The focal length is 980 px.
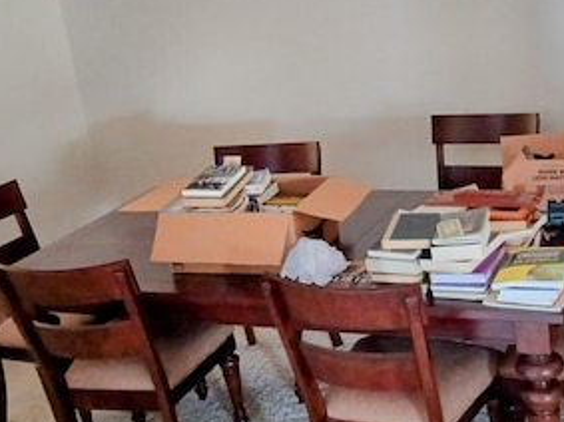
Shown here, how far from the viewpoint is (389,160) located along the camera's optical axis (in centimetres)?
397

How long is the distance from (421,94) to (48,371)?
1.82m

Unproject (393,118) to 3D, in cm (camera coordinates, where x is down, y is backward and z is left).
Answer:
(-37, -390, -45)

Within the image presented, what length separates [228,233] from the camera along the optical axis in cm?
259

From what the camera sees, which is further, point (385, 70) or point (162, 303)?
point (385, 70)

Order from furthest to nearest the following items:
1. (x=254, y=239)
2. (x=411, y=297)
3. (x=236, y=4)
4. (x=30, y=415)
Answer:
1. (x=236, y=4)
2. (x=30, y=415)
3. (x=254, y=239)
4. (x=411, y=297)

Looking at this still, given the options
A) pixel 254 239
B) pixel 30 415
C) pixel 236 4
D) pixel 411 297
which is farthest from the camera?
pixel 236 4

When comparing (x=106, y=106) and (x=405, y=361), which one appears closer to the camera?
(x=405, y=361)

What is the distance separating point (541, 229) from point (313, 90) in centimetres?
172

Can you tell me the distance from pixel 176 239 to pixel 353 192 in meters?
0.51

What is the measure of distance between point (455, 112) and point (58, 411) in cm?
187

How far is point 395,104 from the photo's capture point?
3881 mm

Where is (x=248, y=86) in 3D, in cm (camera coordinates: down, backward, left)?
(-53, -419, 14)

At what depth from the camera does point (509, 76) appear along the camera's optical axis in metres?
3.62

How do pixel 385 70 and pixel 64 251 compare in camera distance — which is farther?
pixel 385 70

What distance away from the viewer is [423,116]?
12.6 feet

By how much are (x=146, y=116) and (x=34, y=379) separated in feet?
4.42

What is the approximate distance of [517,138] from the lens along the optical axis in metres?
2.91

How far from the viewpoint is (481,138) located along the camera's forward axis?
3.22 meters

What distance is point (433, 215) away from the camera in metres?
2.53

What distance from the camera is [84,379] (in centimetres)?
277

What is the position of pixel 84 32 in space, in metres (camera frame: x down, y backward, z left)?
(-0.80, -4.51, 0.87)

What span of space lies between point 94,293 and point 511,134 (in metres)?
1.46
